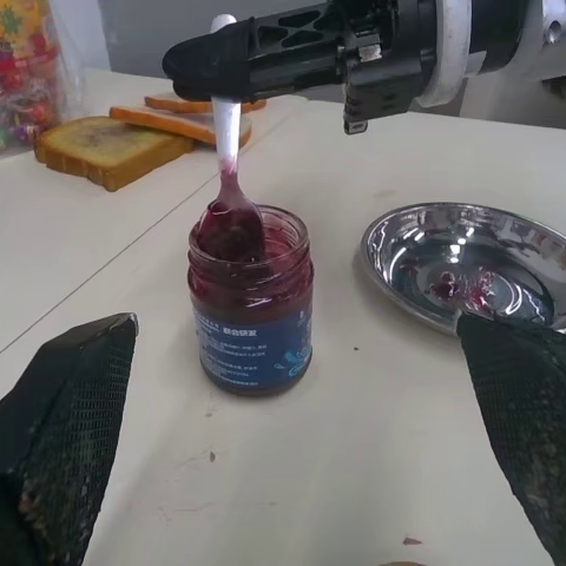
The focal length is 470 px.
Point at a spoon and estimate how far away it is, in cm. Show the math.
Pixel: (229, 232)
Edges: (229, 100), (229, 261)
Size in the image = 261 - 100 = 161 px
Physical size ≈ 6.8 cm
Depth = focal length · physical size / size in the image = 470 · 6.8 / 161 = 19.9 cm
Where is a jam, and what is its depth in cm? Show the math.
Pixel: (252, 305)
Edges: (195, 311), (311, 292)
Size in the image = √((311 - 195)² + (311 - 292)²) = 118 px
Physical size ≈ 5.3 cm
Depth = focal length · physical size / size in the image = 470 · 5.3 / 118 = 21.1 cm
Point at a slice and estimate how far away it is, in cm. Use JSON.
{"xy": [103, 150], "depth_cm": 44.3}
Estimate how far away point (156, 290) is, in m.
0.30
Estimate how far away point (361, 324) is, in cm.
27.1
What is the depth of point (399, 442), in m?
0.21
